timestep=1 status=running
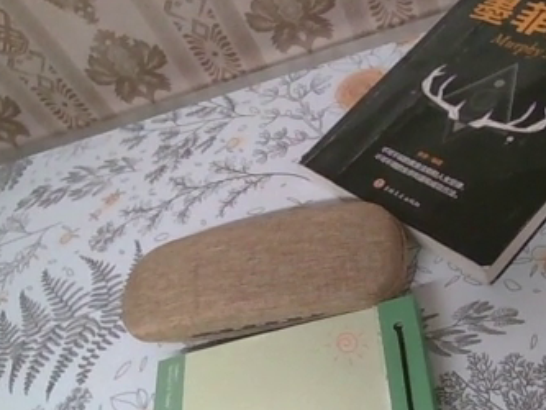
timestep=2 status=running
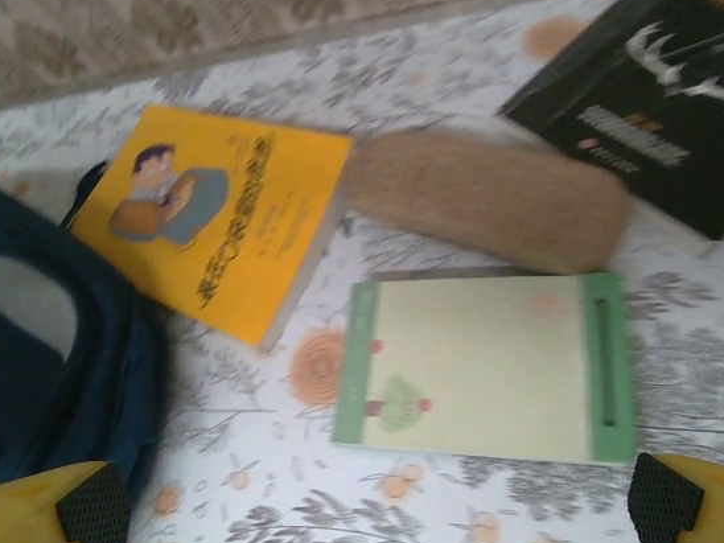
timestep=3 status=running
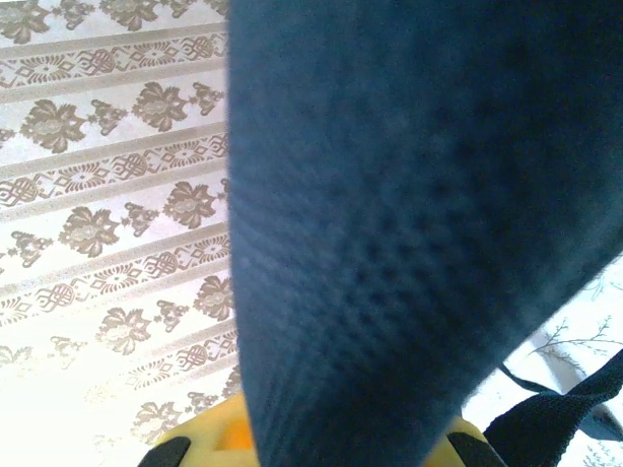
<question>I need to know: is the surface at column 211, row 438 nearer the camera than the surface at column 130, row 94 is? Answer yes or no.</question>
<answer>yes</answer>
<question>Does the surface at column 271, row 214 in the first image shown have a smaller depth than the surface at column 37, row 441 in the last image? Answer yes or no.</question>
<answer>yes</answer>
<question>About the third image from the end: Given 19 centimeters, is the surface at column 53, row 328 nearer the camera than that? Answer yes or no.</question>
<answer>no</answer>
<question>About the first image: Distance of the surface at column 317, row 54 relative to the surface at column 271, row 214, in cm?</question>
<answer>18.3 centimeters</answer>
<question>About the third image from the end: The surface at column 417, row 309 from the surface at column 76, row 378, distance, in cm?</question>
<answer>20.9 centimeters</answer>
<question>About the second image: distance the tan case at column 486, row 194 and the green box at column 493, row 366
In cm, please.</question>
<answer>9.0 centimeters</answer>
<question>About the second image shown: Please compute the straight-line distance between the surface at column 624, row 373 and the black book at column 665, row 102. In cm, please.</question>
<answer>16.4 centimeters</answer>
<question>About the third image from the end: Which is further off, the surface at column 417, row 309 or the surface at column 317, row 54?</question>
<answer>the surface at column 317, row 54</answer>
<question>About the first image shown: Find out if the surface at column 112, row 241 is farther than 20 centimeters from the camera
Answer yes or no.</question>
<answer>yes</answer>
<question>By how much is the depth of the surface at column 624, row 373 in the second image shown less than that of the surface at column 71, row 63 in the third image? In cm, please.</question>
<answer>28.1 centimeters</answer>
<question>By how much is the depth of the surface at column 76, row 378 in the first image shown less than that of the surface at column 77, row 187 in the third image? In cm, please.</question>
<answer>13.0 centimeters</answer>
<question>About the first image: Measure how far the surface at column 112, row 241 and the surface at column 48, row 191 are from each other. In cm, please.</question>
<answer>9.8 centimeters</answer>
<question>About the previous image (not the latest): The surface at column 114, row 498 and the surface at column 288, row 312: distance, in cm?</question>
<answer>23.5 centimeters</answer>
